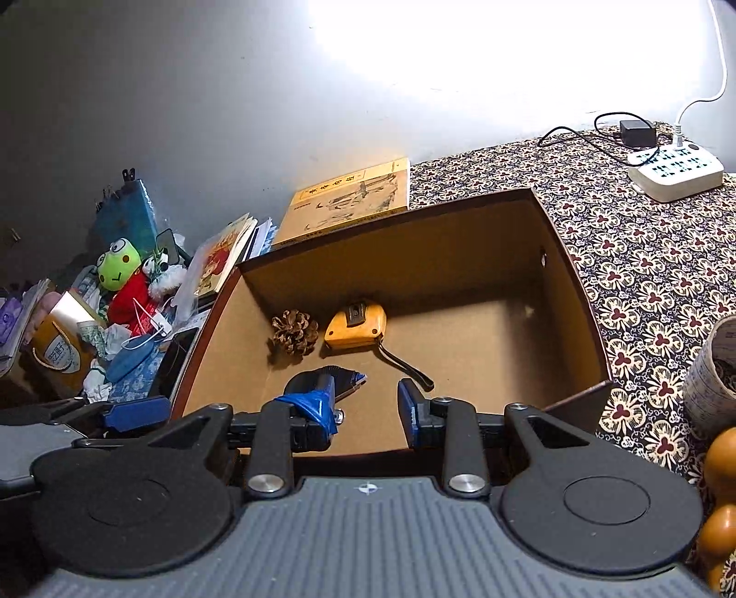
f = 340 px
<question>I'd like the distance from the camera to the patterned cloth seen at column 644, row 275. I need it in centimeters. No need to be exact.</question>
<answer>approximately 27 cm</answer>
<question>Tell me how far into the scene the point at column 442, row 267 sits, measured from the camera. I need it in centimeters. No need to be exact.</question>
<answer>approximately 34 cm</answer>
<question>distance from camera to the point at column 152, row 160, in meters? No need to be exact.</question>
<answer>approximately 0.65 m</answer>
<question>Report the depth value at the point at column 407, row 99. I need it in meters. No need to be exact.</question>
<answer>approximately 0.53 m</answer>
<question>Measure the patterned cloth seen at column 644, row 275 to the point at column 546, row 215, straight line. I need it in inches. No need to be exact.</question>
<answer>approximately 6 in</answer>
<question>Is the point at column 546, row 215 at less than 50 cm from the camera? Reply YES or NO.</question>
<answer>YES</answer>
